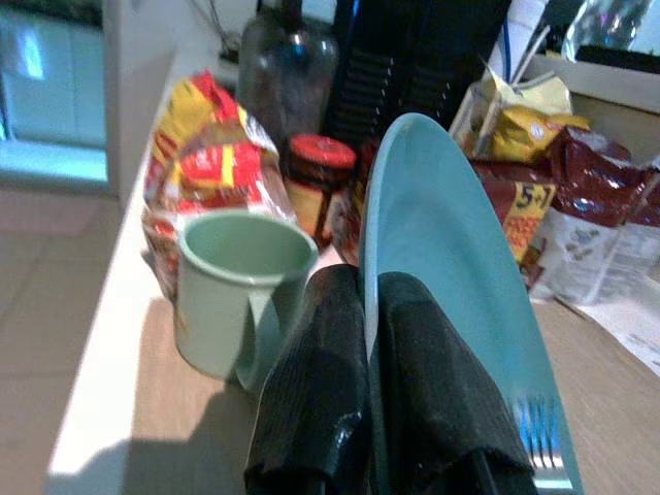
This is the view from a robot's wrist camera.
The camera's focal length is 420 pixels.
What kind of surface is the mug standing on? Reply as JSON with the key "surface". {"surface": "countertop"}
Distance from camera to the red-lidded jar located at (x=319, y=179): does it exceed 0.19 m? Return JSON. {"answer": true}
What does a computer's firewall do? It blocks unwanted network traffic.
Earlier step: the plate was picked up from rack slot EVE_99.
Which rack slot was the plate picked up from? Rack slot EVE_99
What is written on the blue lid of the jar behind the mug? The jar's lid is red, not blue.
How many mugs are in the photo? There is one mug.
